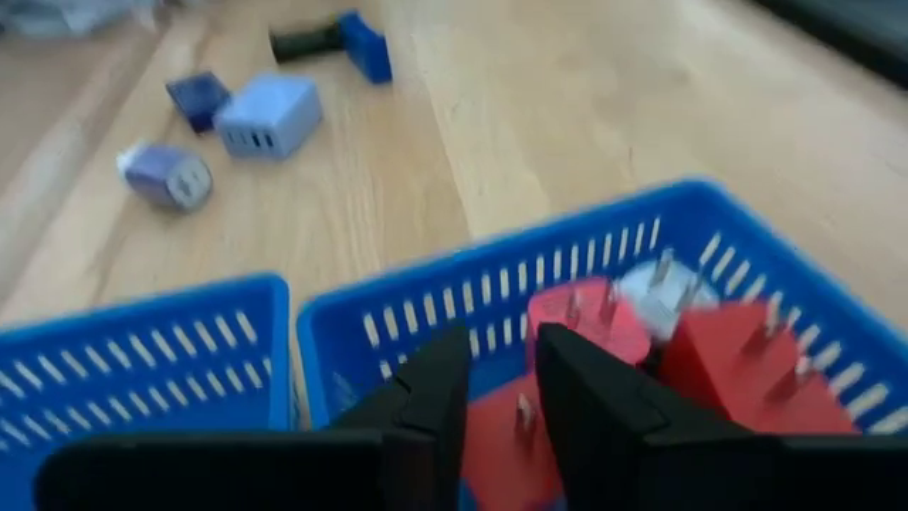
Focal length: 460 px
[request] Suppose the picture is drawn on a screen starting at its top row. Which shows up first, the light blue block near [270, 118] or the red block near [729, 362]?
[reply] the light blue block
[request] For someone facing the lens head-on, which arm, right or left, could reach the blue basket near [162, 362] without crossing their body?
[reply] right
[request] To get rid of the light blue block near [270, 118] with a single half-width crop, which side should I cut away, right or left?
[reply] left
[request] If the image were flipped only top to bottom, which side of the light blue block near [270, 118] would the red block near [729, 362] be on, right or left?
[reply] right
